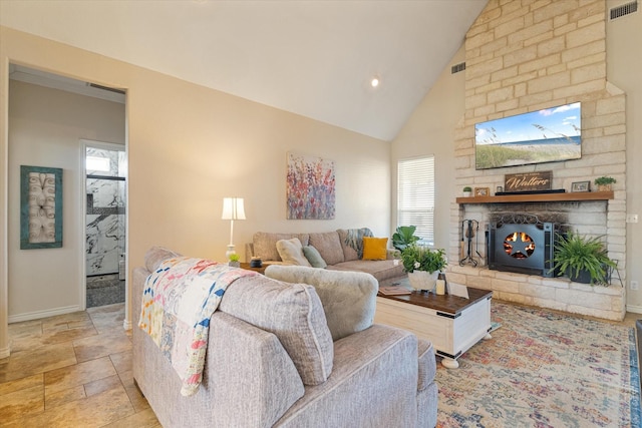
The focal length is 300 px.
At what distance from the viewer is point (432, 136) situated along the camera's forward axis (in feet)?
18.8

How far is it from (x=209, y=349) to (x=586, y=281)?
173 inches

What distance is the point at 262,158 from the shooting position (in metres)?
4.33

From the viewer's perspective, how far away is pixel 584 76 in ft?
13.1

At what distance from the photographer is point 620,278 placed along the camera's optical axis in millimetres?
3652

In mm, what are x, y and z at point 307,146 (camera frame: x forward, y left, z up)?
(4934, 219, 1089)

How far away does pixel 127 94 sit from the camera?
3170 mm

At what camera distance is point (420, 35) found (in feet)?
15.3

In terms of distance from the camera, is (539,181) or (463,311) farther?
(539,181)

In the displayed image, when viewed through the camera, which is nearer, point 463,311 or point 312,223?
point 463,311

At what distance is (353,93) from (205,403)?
475 cm

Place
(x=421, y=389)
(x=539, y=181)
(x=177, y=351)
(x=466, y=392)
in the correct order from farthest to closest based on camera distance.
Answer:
1. (x=539, y=181)
2. (x=466, y=392)
3. (x=421, y=389)
4. (x=177, y=351)

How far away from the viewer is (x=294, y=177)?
4699mm

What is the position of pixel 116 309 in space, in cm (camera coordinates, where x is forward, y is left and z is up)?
(380, 255, -119)

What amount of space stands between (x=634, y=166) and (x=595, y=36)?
5.74 feet

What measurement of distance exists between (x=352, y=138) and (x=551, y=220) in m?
3.32

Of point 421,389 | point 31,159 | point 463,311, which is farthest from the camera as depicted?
point 31,159

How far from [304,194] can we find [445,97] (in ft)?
10.4

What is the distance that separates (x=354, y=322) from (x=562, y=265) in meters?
3.79

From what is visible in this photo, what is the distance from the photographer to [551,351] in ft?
8.61

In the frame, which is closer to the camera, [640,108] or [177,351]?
[177,351]

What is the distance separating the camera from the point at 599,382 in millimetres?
2145

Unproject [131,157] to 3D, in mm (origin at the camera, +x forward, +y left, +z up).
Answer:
(3160, 1963, 583)
